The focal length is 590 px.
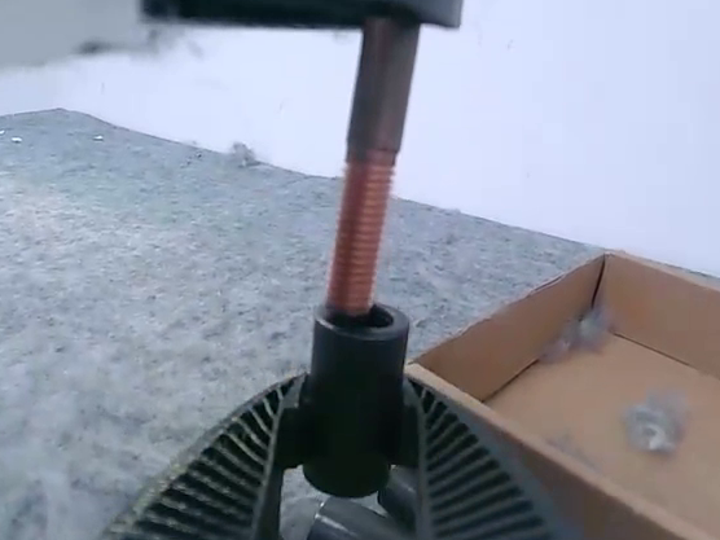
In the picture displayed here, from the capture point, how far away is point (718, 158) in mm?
314

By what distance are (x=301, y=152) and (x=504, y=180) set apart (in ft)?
0.507

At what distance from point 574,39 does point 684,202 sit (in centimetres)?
11.2

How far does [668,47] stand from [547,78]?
0.063 m

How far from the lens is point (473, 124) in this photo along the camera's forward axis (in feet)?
1.211

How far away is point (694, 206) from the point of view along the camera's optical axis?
330 mm

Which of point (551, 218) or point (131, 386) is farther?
point (551, 218)

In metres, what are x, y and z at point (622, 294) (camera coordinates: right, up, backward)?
(0.116, -0.011, -0.258)

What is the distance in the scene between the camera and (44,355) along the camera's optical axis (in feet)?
0.844

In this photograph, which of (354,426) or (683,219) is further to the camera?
(683,219)

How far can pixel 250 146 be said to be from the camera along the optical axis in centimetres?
46.0

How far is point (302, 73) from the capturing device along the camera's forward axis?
40.9 cm

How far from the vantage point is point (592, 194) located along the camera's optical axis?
1.157 ft

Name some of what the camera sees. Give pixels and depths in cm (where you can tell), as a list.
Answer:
- box (688, 347)
- black sleeve (354, 377): 10.9 cm

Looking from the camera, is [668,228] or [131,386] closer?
[131,386]

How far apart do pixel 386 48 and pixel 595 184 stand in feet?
0.952

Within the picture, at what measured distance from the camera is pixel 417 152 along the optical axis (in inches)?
15.65

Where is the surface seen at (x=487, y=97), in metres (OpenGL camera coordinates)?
(0.078, 0.106, -0.358)
